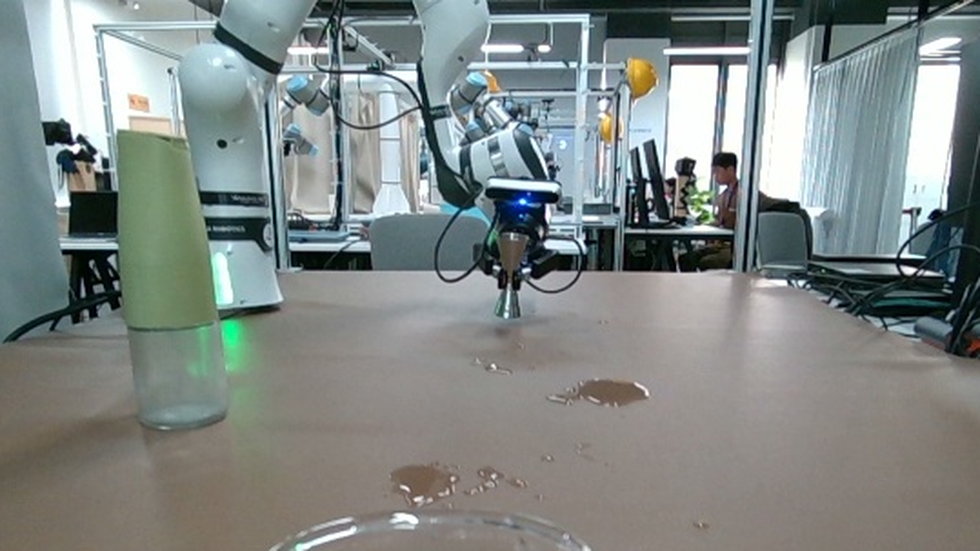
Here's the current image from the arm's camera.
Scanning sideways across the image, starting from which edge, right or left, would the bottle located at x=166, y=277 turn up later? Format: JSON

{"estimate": "right"}

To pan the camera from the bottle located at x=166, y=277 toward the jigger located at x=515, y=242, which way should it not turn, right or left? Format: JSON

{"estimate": "left"}

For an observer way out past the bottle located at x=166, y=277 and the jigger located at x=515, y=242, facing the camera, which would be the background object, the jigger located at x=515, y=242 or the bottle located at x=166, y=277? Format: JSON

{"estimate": "the bottle"}

